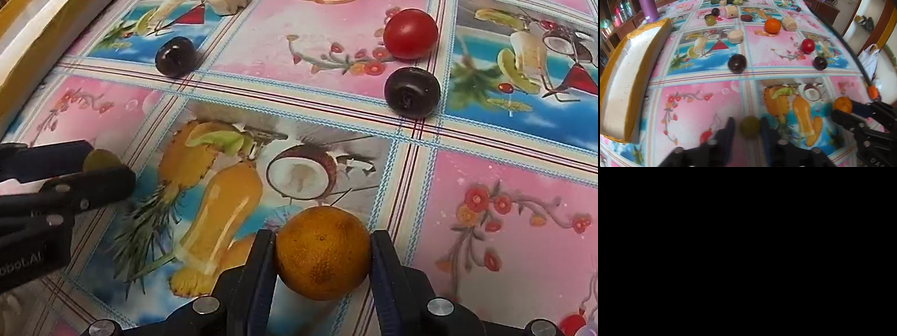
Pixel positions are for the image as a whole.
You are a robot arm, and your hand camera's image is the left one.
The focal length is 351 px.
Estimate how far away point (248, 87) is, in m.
0.199
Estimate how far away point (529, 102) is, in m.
0.170
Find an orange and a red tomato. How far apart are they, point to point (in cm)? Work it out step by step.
Orange: at (322, 253), depth ≈ 10.0 cm
Red tomato: at (410, 33), depth ≈ 17.9 cm
Difference in the image plane ≈ 10.6 cm
Depth difference = 17.9 − 10.0 = 7.9 cm
Distance = √(difference in the image plane² + depth difference²) = √(10.6² + 7.9²) = 13.2 cm
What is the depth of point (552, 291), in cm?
11.4
